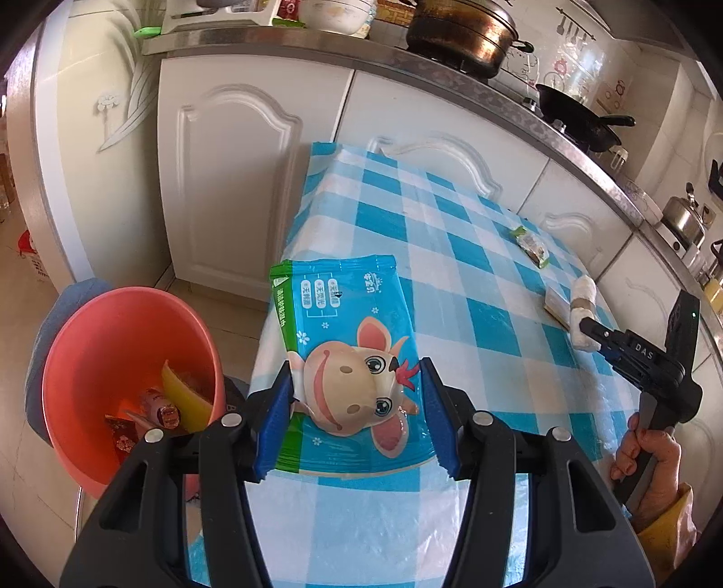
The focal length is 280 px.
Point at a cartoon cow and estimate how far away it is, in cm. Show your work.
Position in the image: (352, 388)
Edges: (293, 351), (412, 400)
Span in pixels = sqrt((412 - 293)^2 + (400 - 351)^2) = 129 px
Actual span: about 5.7 cm
Depth = focal length * actual span / span in pixels = 280 * 5.7 / 129 = 12.4 cm
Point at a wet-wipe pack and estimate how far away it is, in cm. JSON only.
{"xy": [357, 421], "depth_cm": 10.9}
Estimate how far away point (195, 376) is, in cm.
30.9
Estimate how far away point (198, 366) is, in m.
0.295
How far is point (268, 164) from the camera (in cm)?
48.1
